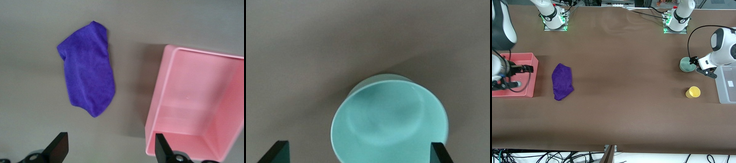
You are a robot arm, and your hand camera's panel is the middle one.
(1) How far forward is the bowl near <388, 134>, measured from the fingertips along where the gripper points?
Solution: 12.0 cm
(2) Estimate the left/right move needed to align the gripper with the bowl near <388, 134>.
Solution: right 2.5 cm
